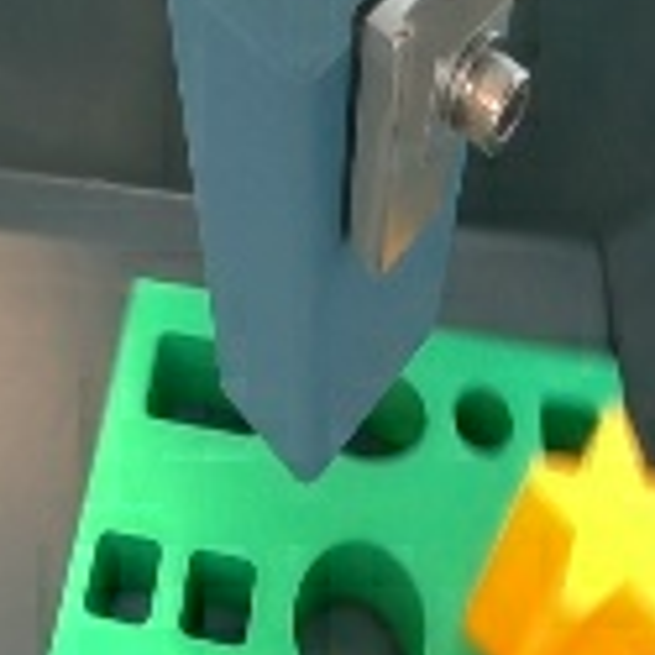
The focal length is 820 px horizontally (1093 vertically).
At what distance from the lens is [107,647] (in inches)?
12.46

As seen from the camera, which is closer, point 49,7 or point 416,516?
point 416,516

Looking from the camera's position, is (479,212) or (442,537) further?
(479,212)

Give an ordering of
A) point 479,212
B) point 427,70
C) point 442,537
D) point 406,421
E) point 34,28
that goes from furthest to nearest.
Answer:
1. point 479,212
2. point 34,28
3. point 406,421
4. point 442,537
5. point 427,70

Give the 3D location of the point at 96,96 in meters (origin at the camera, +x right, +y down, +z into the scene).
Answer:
(-0.129, -0.097, 0.446)

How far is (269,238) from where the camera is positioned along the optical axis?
145 millimetres

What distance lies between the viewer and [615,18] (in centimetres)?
40.6

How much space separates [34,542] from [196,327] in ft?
0.359

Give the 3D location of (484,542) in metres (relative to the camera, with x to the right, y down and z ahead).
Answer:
(0.065, 0.067, 0.347)

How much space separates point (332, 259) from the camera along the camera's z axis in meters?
0.148

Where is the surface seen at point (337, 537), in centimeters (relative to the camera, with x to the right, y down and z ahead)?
(0.4, 6.5, 34.3)

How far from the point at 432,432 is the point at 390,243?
9.11 inches

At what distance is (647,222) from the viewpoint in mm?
460

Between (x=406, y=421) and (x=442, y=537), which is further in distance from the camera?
(x=406, y=421)

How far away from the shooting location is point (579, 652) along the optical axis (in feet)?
0.894

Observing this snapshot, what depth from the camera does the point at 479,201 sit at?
46.9 cm

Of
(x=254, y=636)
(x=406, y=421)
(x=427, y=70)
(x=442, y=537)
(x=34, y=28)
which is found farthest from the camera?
(x=34, y=28)

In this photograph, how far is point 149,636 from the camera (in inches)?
12.59

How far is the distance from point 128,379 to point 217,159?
23.8cm

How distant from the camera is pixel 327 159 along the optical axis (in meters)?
0.128

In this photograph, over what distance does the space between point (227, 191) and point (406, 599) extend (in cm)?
23.5

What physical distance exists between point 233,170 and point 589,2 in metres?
0.316
